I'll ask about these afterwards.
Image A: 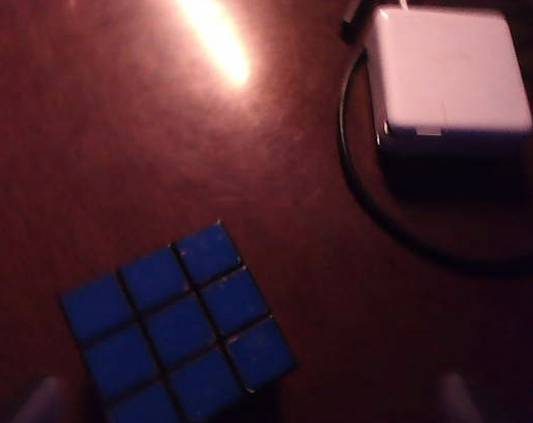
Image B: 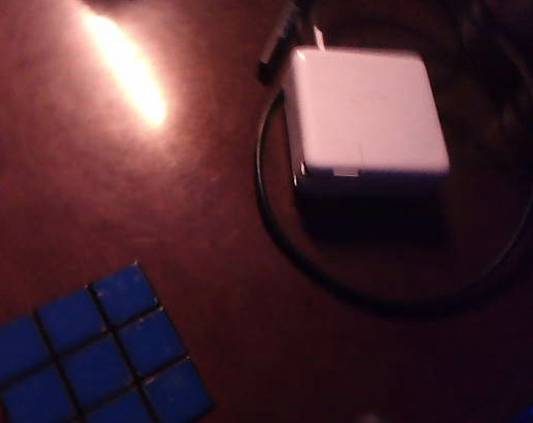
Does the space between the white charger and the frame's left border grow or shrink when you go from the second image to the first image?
grow
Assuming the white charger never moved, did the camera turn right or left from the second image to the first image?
left
